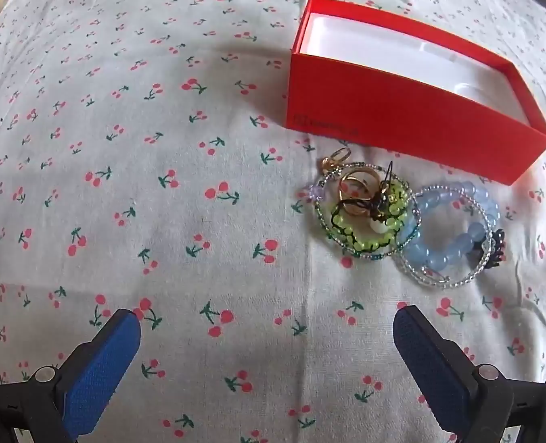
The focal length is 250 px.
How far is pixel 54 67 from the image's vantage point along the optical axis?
0.720 ft

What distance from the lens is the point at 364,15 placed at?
175mm

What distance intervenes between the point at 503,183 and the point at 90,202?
288 millimetres

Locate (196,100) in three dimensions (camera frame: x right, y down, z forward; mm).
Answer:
(-52, -83, 185)

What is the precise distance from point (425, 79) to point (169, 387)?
0.772 feet

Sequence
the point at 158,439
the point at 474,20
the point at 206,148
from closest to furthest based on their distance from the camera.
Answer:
the point at 158,439 → the point at 206,148 → the point at 474,20

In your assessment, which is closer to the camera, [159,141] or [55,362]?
[55,362]

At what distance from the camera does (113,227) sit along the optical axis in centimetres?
15.1

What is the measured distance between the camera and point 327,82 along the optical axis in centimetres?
14.5

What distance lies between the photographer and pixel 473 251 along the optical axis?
5.85 inches

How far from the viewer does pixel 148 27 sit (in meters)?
0.23

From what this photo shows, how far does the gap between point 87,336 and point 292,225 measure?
12.7 cm

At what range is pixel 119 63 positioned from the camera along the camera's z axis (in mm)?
207

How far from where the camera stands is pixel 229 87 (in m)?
0.19

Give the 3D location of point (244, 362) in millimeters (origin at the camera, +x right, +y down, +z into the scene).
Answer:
(-13, 64, 122)

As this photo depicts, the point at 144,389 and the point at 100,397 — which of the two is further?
the point at 144,389

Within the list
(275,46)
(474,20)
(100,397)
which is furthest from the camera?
(474,20)

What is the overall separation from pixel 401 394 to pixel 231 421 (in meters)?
0.08

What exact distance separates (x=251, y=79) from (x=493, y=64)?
0.668 ft

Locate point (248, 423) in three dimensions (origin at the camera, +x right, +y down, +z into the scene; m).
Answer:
(-0.010, 0.091, 0.110)

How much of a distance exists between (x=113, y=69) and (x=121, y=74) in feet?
0.05

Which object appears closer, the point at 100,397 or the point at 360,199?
the point at 100,397

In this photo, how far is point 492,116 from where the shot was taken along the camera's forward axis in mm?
128
